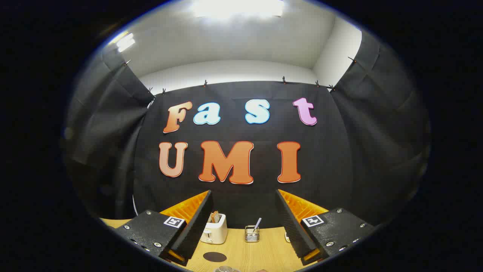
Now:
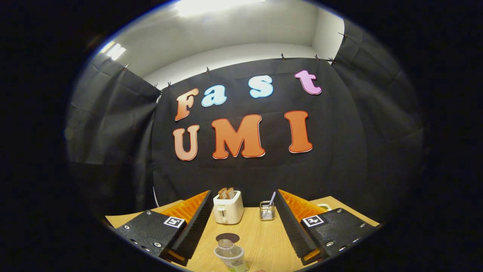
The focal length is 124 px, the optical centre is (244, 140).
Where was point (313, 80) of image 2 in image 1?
[310, 109]
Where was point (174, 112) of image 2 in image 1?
[163, 123]
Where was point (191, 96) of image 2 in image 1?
[183, 109]
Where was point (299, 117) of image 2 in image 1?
[291, 148]
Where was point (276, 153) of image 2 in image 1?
[264, 182]
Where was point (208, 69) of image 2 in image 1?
[206, 82]
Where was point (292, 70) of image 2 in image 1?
[291, 97]
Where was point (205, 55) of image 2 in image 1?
[206, 66]
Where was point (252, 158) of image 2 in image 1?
[239, 185]
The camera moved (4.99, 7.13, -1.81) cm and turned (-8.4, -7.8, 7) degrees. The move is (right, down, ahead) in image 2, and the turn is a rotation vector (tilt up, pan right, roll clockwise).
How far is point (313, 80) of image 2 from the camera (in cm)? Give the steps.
Same point in image 1: (310, 109)
Lens distortion: too large to triangulate
Depth by eye ≈ 76.2 cm
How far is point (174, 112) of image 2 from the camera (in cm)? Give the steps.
Same point in image 1: (163, 123)
Lens distortion: too large to triangulate
Depth by eye ≈ 103.7 cm
